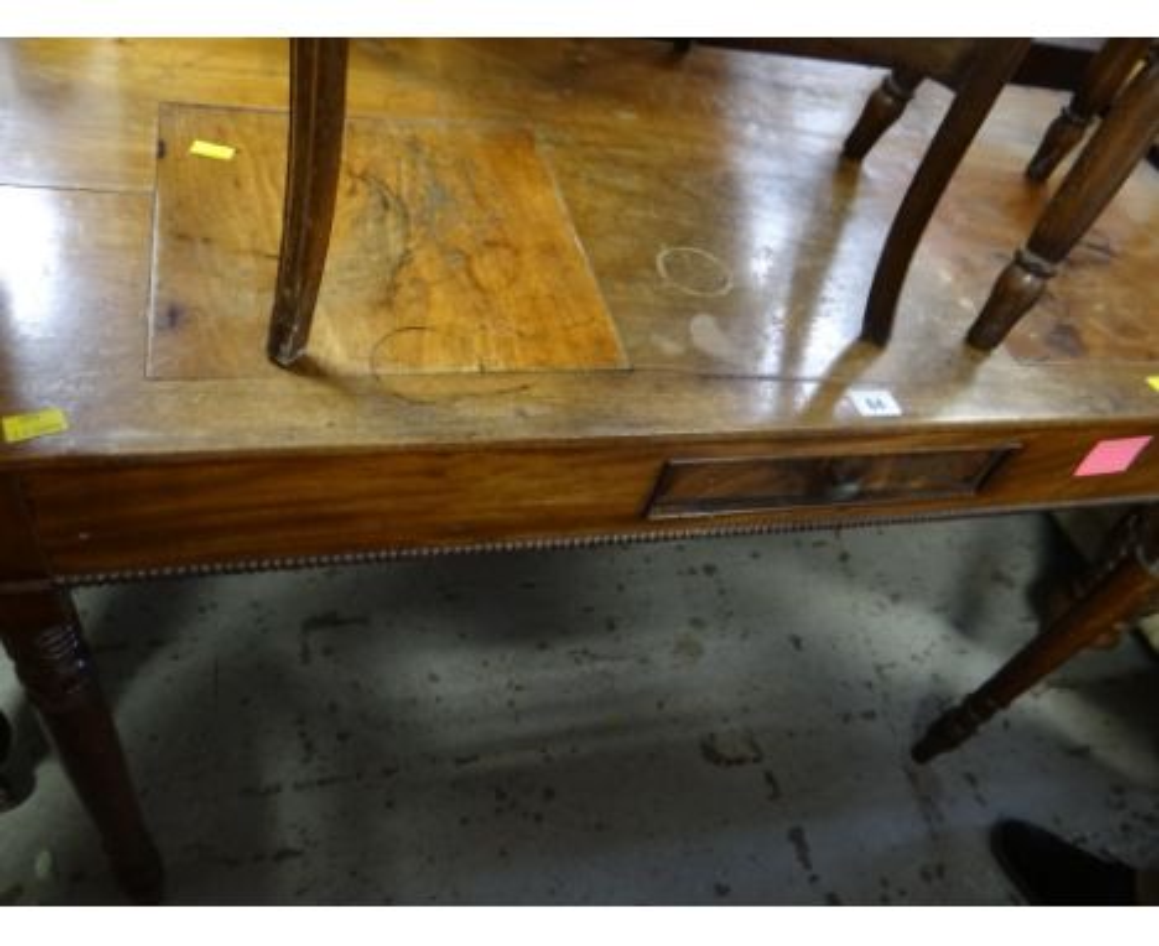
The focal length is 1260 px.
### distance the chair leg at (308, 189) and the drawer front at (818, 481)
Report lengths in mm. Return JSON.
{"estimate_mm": 493}

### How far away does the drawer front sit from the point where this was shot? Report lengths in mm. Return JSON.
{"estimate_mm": 1089}

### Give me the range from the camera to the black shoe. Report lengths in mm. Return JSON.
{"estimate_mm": 1519}

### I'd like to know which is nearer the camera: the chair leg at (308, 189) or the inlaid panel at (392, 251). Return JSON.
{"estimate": "chair leg"}

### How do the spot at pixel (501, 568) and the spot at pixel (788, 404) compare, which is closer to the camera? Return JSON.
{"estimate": "spot at pixel (788, 404)"}

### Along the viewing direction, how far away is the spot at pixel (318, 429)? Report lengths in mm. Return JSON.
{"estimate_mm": 920}

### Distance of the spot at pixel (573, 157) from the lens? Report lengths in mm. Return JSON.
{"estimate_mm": 1222}

